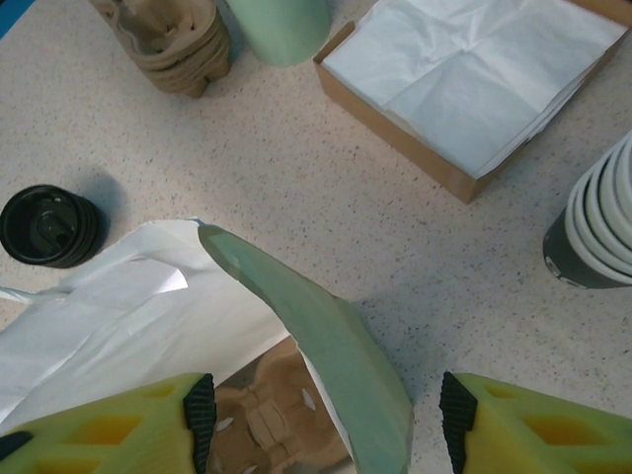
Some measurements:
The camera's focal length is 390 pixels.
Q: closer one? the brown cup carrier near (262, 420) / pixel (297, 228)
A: The brown cup carrier near (262, 420)
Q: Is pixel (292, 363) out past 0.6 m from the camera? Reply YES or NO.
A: NO
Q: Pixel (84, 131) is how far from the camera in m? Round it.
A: 0.52 m
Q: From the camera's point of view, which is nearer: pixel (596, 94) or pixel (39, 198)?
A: Pixel (596, 94)
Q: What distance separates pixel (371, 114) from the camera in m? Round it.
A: 0.38 m
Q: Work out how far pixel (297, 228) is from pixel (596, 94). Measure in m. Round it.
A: 0.32 m
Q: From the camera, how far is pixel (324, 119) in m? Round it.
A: 0.43 m
